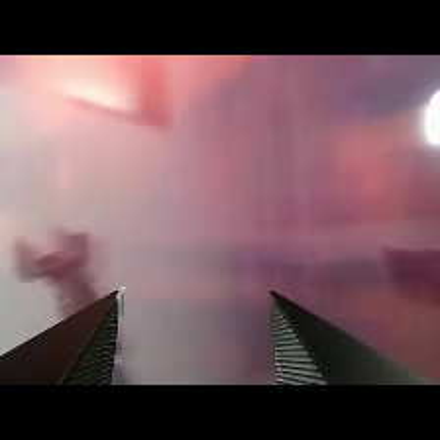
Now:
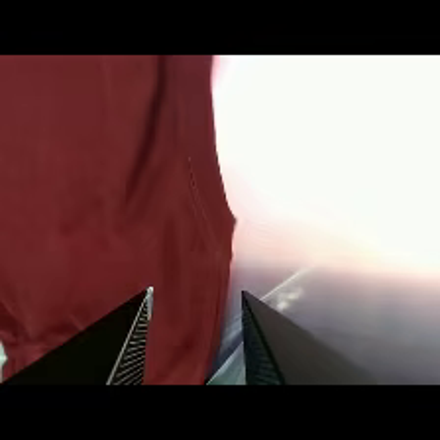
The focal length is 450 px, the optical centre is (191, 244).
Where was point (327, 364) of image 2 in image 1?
on the gripper
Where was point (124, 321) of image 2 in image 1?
on the gripper
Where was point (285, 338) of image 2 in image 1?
on the gripper
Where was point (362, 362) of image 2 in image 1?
[421, 380]
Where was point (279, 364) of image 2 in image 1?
on the gripper
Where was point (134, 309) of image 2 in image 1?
on the gripper
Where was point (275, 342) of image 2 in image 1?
on the gripper
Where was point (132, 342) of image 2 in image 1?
on the gripper
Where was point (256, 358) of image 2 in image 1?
on the gripper
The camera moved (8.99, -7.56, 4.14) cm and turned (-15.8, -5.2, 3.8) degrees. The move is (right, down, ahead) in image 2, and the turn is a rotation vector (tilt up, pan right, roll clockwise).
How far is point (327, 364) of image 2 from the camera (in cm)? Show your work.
Same point in image 1: it moves with the camera, so can't triangulate
Depth by eye ≈ 13.1 cm
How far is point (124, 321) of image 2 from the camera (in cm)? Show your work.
Same point in image 1: it moves with the camera, so can't triangulate
Depth by eye ≈ 16.2 cm
